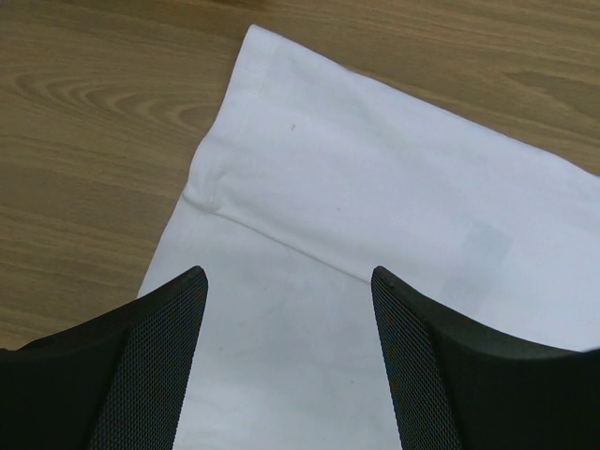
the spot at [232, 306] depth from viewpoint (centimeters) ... 24.7
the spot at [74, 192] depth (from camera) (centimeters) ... 25.0
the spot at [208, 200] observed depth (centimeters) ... 24.2
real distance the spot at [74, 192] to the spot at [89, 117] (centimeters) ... 5.3
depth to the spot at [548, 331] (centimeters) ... 24.3
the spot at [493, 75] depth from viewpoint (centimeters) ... 25.5
